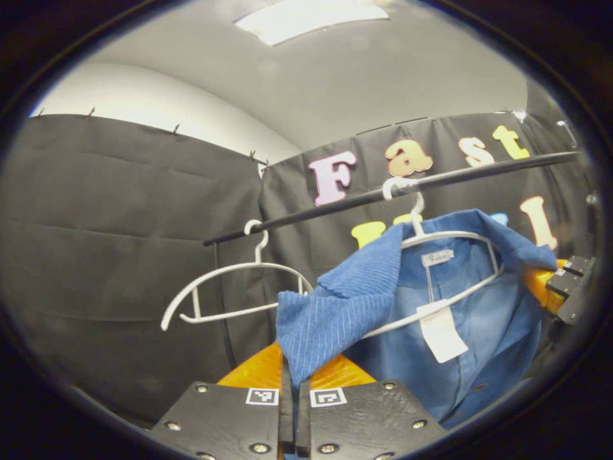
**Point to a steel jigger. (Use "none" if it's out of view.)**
none

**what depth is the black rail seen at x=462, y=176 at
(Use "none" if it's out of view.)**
About 0.208 meters

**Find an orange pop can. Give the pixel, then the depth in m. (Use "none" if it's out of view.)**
none

